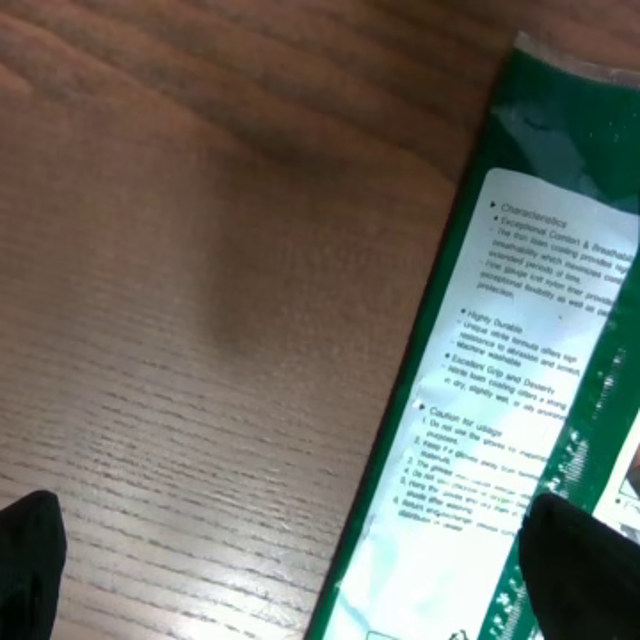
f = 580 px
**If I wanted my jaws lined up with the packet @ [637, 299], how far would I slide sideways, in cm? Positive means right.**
+10.9

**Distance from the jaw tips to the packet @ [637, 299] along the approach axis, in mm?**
92

